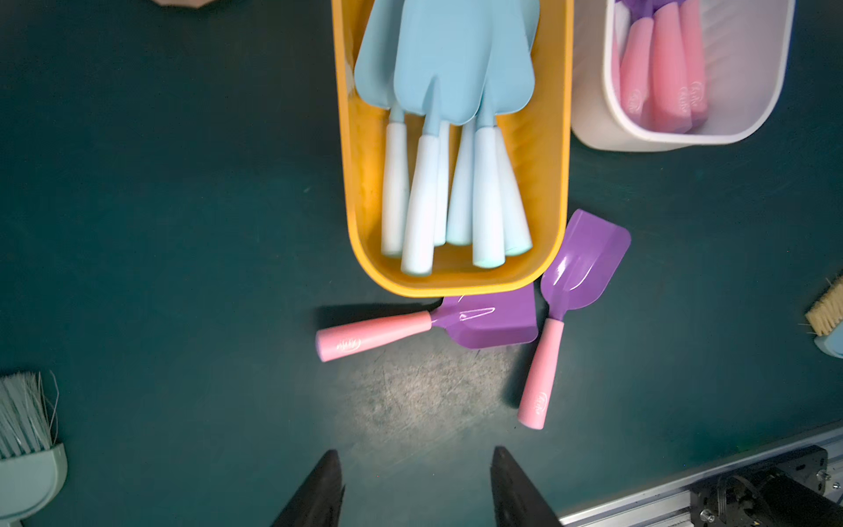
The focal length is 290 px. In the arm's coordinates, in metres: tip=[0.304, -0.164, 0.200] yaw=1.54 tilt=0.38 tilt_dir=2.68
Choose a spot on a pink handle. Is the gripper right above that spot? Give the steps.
Pink handle: at (340, 341)
Spot straight below the gripper: (385, 307)
Error right in the picture ≈ -0.038 m
Error up in the picture ≈ -0.019 m
Picture right, in the arm's axes = (cos(yaw), sin(yaw)) = (cos(1.54), sin(1.54)) = (0.031, 1.000)
Picture up, in the arm's axes = (-sin(yaw), cos(yaw)) = (-1.000, 0.031)
Move = error right × picture right + error up × picture up = -0.038 × (0.031, 1.000) + (-0.019) × (-1.000, 0.031) = (0.018, -0.039) m
Target = tip + move = (0.304, -0.164) + (0.018, -0.039) = (0.322, -0.203) m
Distance to move = √(0.018² + (-0.039)²) = 0.043 m
Lined up (within 0.02 m)? 0.043 ≥ 0.02, so no
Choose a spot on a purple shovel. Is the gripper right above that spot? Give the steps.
Purple shovel: at (595, 244)
Spot straight below the gripper: (385, 307)
Error right in the picture ≈ 0.208 m
Error up in the picture ≈ 0.054 m
Picture right, in the arm's axes = (cos(yaw), sin(yaw)) = (cos(1.54), sin(1.54)) = (0.031, 1.000)
Picture up, in the arm's axes = (-sin(yaw), cos(yaw)) = (-1.000, 0.031)
Move = error right × picture right + error up × picture up = 0.208 × (0.031, 1.000) + 0.054 × (-1.000, 0.031) = (-0.048, 0.210) m
Target = tip + move = (0.304, -0.164) + (-0.048, 0.210) = (0.256, 0.046) m
Distance to move = √((-0.048)² + 0.210²) = 0.215 m
Lined up (within 0.02 m)? 0.215 ≥ 0.02, so no
